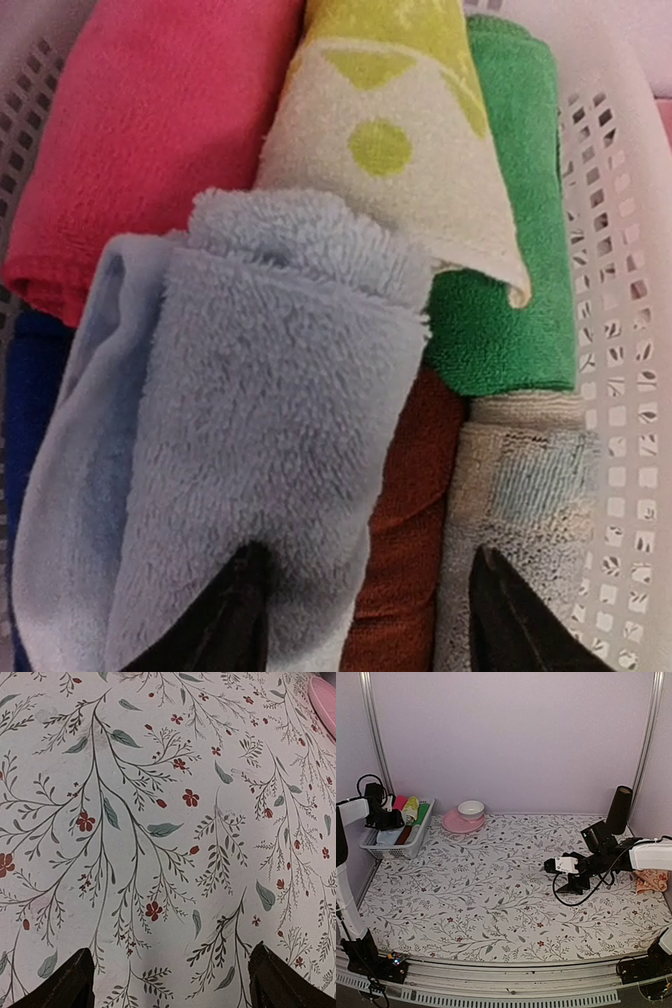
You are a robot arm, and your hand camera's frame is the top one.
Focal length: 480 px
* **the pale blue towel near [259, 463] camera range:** 8 centimeters
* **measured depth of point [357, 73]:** 11 centimeters
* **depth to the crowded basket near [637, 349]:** 13 centimeters
